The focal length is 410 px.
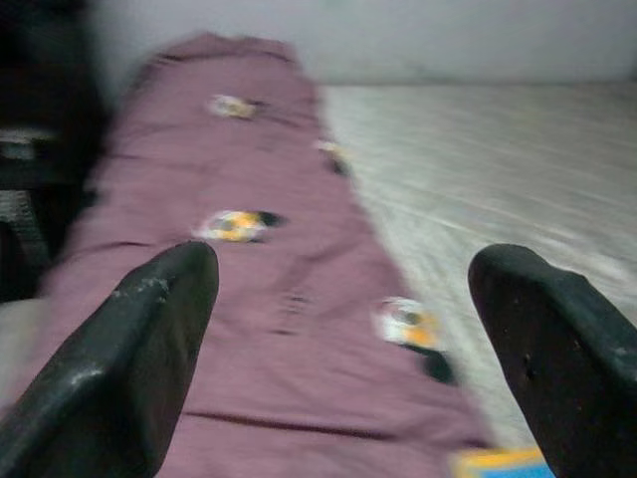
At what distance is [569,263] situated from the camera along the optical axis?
643 mm

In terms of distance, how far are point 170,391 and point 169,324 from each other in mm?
13

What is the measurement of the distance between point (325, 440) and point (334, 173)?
20.26 inches

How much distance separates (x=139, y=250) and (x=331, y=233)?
287 mm

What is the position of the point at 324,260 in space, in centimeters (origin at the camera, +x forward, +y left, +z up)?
(58.2, -0.3, -2.9)

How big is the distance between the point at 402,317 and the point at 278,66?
845 millimetres

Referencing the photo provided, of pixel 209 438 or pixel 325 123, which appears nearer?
pixel 209 438

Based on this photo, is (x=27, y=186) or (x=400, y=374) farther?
(x=27, y=186)

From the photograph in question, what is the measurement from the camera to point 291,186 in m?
0.744

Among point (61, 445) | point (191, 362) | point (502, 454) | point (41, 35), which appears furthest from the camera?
point (41, 35)

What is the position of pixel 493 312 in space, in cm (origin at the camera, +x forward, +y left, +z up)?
(9.0, -3.8, -1.6)

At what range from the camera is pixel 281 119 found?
37.72 inches

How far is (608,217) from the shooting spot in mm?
757

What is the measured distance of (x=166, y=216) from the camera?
0.663m

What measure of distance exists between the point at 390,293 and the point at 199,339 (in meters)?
0.469

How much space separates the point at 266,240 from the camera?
0.617 m

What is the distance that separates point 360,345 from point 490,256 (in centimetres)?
39.8

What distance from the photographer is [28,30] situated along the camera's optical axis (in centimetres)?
79.6

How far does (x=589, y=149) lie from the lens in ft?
3.242

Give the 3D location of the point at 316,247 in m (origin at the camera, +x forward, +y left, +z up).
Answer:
(0.602, 0.010, -0.011)

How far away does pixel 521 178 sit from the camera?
858 millimetres

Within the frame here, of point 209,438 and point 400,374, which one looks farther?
point 400,374

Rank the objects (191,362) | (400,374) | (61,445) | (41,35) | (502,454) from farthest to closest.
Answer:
(41,35), (400,374), (502,454), (191,362), (61,445)
